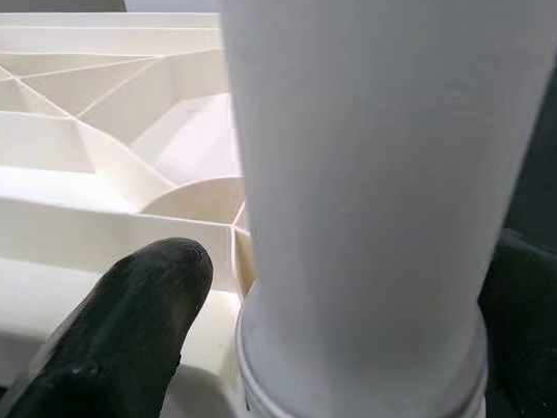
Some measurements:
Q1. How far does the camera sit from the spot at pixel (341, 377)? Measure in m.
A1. 0.063

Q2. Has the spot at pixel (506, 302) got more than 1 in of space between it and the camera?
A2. Yes.

